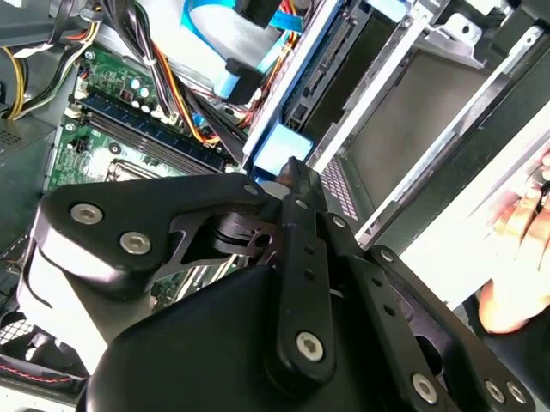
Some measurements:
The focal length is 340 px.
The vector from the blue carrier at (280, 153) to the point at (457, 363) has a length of 12 cm.
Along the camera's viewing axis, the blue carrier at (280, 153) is 18 cm out.
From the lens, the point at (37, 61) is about 30 cm away.
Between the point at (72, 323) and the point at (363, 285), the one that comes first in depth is the point at (72, 323).
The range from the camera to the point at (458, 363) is 9 cm.
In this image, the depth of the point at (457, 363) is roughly 9 cm.
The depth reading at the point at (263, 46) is 30 cm.
